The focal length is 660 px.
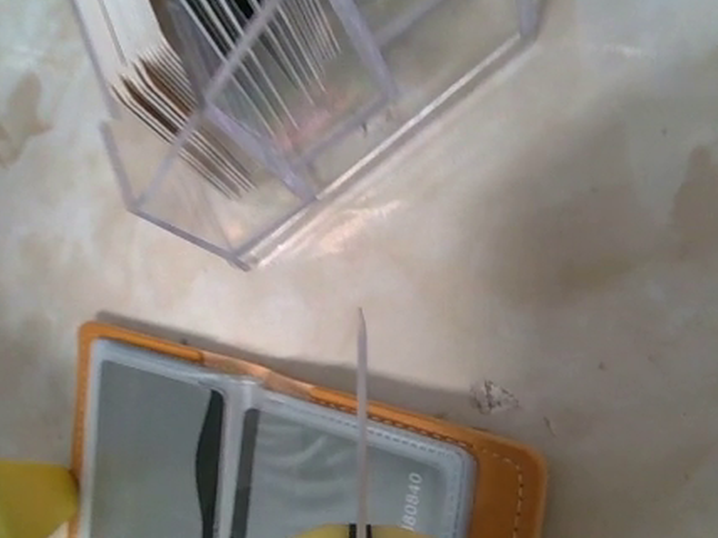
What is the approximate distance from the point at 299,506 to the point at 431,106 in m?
0.10

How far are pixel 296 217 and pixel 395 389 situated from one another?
5.1 centimetres

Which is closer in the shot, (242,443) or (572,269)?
(572,269)

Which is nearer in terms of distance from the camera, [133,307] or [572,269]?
[572,269]

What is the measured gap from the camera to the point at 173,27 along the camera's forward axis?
11.6cm

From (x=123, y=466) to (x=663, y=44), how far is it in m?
0.17

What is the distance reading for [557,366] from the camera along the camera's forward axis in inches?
5.04

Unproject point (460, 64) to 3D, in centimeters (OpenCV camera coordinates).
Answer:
(2.2, -4.3, 14.3)

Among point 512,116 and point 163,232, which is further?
point 163,232

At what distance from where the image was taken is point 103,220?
0.22 m

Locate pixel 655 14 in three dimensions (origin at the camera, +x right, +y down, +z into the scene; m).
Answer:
(0.053, -0.046, 0.121)

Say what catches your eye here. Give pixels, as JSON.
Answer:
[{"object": "thin card", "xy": [359, 391]}]

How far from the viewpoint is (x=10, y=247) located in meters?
0.25

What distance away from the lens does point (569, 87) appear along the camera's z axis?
0.425 ft

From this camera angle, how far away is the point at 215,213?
0.19 metres

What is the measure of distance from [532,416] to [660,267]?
0.123 feet

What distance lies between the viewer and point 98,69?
12.5 cm

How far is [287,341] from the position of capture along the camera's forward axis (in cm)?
16.9
